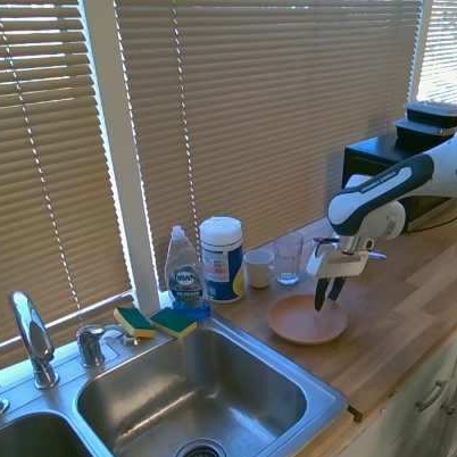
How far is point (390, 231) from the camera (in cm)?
98.0
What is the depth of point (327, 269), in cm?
108.0
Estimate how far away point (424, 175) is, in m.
0.81
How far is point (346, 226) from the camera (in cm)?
93.6
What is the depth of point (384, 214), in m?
0.96
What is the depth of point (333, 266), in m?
1.09
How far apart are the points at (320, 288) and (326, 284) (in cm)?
1.9
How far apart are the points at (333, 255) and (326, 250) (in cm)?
3.2
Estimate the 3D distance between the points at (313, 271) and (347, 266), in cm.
11.8
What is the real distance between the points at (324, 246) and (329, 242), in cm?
1.5
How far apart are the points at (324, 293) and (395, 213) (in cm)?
26.9
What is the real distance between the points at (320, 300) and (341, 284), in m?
0.08
